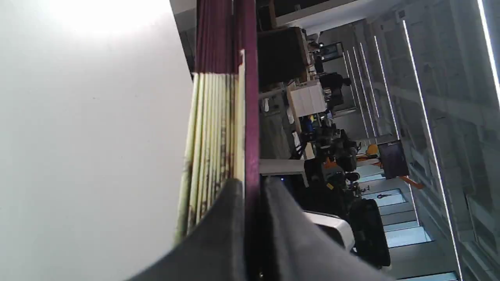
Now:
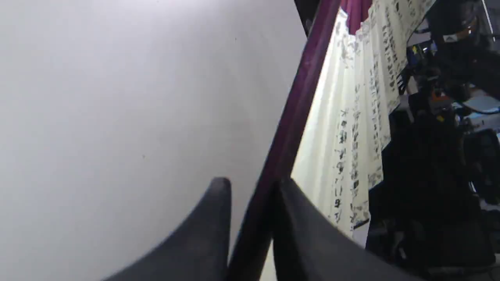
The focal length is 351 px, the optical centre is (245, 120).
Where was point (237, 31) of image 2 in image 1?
[98, 90]
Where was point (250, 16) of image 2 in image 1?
[123, 73]
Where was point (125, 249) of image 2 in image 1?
out of view
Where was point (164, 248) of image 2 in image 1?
on the gripper
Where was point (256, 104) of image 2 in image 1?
[111, 180]
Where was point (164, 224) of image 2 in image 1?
out of view
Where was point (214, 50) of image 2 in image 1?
[52, 112]
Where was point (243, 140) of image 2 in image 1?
[77, 233]
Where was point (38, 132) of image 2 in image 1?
out of view
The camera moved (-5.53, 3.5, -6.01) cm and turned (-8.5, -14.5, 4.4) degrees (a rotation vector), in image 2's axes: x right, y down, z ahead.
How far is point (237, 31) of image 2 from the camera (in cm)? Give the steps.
Same point in image 1: (98, 90)
Lens distortion: small
Corrected for the turn = (98, 90) rotated by (8.5, 14.5, -4.4) degrees = (189, 48)
Parallax in x = 189 - 237 = -48 px
Pixels from centre = 189 - 245 = -56 px
Depth = (focal length * move right - pixels from centre * move ahead) / parallax = (351 * (-5.53) - (-56) * (-6.01)) / (-48) = (-1941.03 - 336.56) / (-48) = -2277.59 / (-48) = 47.4 cm
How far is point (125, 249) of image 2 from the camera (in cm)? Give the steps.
Same point in image 1: out of view, so can't triangulate
Estimated depth ≈ 24.6 cm
